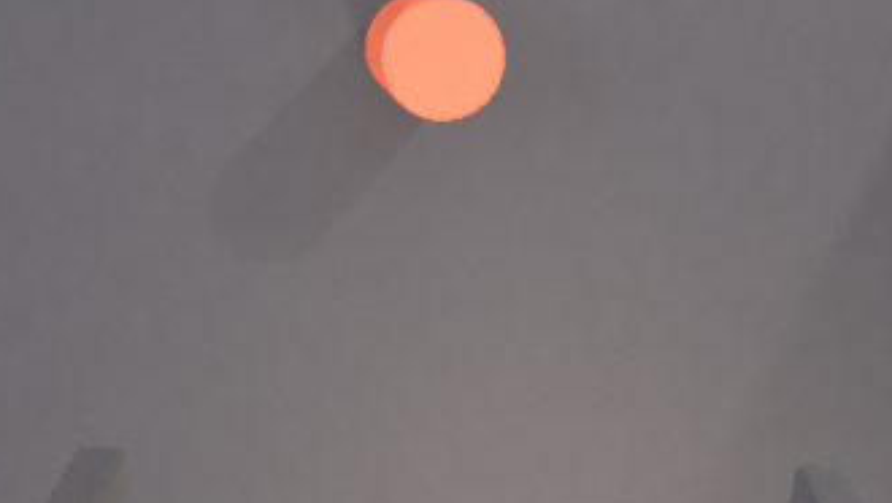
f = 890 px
Question: Which one is closer to the fingertips here, pixel (22, 187) or the cylinder at (436, 55)?
Answer: the cylinder at (436, 55)

